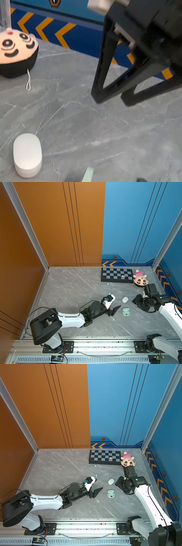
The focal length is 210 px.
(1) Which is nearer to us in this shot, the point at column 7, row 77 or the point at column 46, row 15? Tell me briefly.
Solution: Pretty sure it's the point at column 7, row 77.
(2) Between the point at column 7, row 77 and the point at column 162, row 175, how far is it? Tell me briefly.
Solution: Somewhere around 13.8 inches.
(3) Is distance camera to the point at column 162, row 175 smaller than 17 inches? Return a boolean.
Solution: True
